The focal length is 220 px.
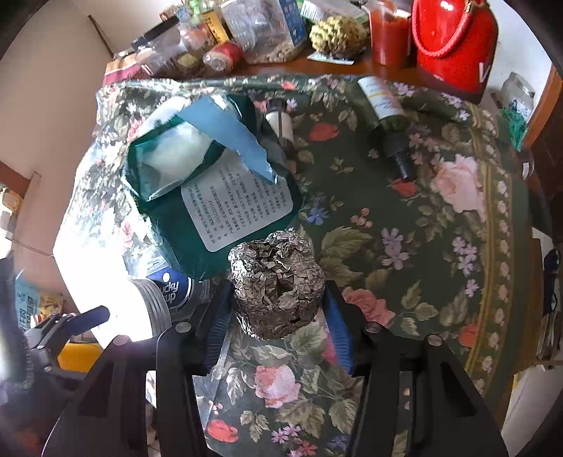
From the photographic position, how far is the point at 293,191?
0.451 ft

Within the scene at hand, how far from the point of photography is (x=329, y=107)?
19.1 centimetres

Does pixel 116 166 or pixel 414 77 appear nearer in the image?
pixel 414 77

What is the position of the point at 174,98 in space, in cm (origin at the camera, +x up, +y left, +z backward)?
(17.2, 12.8, -21.8)

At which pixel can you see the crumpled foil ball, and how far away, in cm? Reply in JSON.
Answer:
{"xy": [276, 285], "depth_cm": 10.3}

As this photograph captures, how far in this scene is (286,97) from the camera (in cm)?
21.1

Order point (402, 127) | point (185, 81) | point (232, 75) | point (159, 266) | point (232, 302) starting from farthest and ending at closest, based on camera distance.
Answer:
point (232, 75) > point (185, 81) > point (159, 266) > point (402, 127) > point (232, 302)

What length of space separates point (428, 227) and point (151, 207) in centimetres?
18.5

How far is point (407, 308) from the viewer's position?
0.378ft

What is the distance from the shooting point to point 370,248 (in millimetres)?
136

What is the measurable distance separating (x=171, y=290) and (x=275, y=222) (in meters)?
0.10

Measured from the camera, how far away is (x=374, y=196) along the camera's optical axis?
0.15 m

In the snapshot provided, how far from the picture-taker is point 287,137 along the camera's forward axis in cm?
16.2

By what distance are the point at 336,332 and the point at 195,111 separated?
5.57 inches

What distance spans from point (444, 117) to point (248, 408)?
31.2 cm

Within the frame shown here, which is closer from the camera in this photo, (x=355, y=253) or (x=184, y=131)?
(x=184, y=131)

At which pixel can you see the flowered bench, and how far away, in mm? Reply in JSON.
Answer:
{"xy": [422, 246], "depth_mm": 124}

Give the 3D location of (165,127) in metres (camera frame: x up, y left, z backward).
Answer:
(0.070, 0.073, -0.119)

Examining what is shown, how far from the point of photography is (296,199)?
141mm
